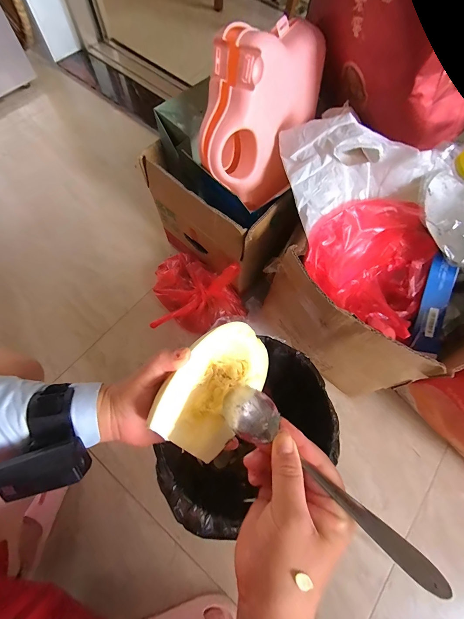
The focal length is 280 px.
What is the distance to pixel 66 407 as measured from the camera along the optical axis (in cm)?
26.7

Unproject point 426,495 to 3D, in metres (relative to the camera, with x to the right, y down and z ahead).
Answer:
(0.434, 0.413, 0.619)

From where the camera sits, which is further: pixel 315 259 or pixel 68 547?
pixel 68 547

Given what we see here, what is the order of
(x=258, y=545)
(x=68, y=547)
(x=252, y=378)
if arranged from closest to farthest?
1. (x=258, y=545)
2. (x=252, y=378)
3. (x=68, y=547)

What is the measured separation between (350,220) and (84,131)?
3.395ft

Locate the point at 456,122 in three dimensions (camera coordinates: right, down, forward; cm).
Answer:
(33.7, -28.0, 41.7)

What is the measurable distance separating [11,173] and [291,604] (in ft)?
4.16

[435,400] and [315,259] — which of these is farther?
[435,400]

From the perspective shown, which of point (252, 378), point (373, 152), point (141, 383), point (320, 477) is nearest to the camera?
point (320, 477)

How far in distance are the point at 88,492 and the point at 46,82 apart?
54.67 inches

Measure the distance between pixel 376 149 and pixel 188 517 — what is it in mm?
576

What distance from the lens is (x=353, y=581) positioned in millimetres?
555

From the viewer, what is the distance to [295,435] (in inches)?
9.06

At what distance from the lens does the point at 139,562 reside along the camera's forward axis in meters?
0.54

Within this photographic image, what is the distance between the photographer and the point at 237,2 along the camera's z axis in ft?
4.71

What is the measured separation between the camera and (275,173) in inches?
20.36

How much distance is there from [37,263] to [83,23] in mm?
966

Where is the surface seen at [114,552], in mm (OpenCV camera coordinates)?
(-229, 476, 545)

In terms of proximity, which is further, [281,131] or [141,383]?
[281,131]

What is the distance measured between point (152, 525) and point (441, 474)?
650 millimetres

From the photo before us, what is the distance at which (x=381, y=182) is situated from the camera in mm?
466

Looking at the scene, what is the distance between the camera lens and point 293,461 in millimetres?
217

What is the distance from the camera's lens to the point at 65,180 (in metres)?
1.01
